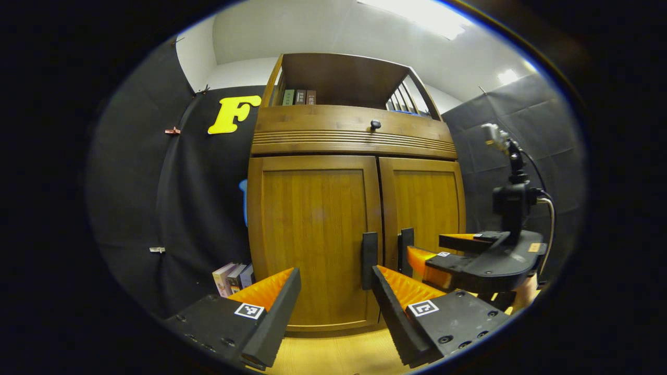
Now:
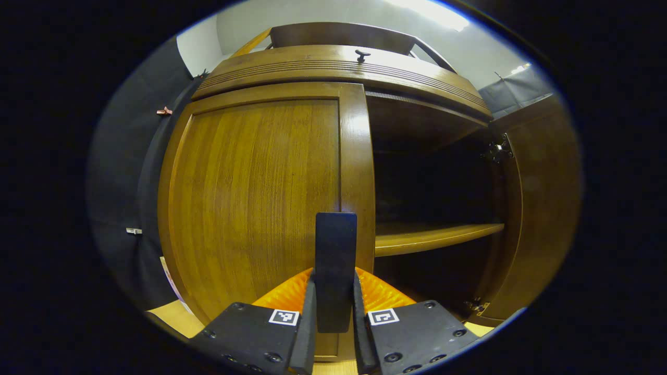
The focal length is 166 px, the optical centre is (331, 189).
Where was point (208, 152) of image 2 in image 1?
[290, 202]
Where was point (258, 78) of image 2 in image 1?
[309, 146]
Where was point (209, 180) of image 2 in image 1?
[295, 219]
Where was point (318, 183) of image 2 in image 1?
[356, 218]
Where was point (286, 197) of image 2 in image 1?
[342, 225]
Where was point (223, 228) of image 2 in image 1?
[308, 243]
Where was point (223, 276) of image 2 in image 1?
[305, 269]
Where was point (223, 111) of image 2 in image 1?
[291, 173]
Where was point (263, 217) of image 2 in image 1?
[331, 235]
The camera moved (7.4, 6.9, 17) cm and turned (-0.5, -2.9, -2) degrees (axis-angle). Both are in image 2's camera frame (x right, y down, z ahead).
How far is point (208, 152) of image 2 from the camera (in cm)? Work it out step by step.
In image 1: (290, 202)
Lens distortion: too large to triangulate
Depth ~ 14.5 cm
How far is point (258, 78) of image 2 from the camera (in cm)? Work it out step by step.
In image 1: (309, 146)
Lens distortion: too large to triangulate
Depth ~ 16.5 cm
